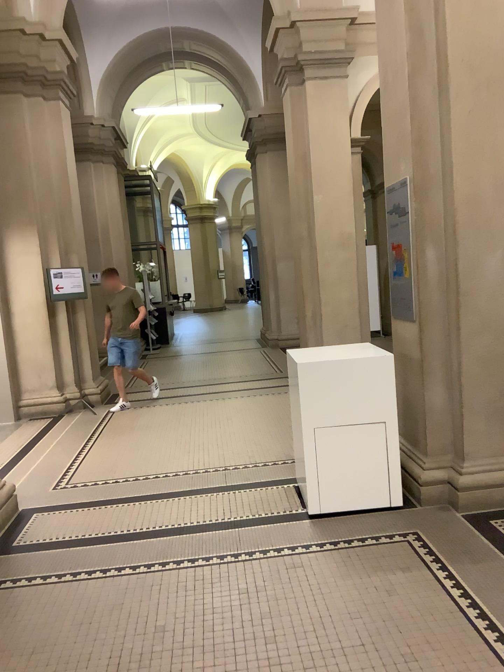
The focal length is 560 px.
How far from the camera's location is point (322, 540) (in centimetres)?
319

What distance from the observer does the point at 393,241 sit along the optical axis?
3.93 meters

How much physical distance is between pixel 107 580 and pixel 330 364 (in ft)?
5.69

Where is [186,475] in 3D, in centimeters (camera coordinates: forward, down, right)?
(443, 111, -53)

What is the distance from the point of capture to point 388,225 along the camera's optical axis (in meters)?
3.96

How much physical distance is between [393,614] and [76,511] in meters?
2.31

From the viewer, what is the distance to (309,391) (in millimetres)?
3416

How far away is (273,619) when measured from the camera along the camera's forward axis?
2514mm

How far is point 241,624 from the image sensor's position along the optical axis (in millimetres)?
2492

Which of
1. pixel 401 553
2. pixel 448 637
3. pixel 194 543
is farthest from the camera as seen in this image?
pixel 194 543

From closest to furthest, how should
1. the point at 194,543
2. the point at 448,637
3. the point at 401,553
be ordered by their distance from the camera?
the point at 448,637 < the point at 401,553 < the point at 194,543

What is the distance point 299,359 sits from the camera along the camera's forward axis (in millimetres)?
3504

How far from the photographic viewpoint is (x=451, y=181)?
3.39 m

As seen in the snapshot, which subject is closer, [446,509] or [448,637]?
[448,637]

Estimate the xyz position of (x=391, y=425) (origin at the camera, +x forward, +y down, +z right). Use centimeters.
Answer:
(348, 57, 86)

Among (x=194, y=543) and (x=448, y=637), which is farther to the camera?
(x=194, y=543)

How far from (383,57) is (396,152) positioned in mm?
590

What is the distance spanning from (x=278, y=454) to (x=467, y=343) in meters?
1.99

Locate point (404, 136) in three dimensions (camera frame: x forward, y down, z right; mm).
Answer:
(3623, -1277, 977)

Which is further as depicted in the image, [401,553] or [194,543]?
[194,543]

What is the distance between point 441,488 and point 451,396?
0.59 m

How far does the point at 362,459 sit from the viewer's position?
3.51m

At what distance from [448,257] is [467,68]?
3.59 feet
